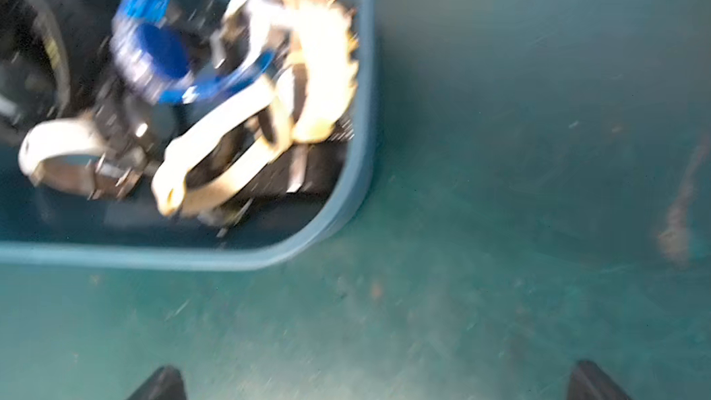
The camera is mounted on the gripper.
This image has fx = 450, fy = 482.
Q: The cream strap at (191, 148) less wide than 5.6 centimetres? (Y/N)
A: Y
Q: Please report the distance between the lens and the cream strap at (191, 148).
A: 21.0 centimetres
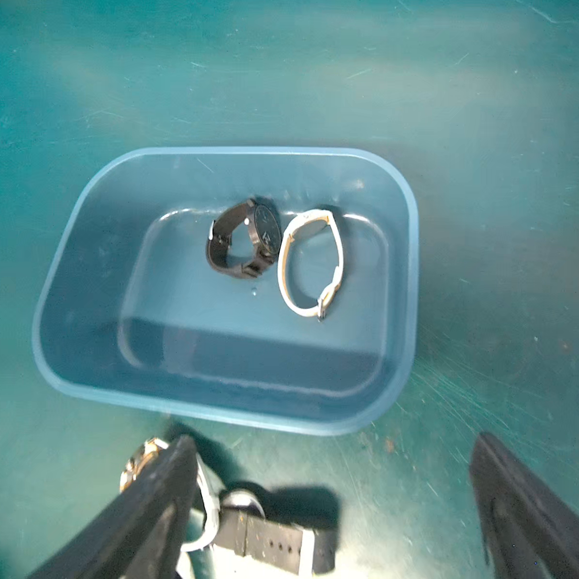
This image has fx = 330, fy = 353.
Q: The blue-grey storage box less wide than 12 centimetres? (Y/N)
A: N
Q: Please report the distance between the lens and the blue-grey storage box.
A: 26.6 centimetres
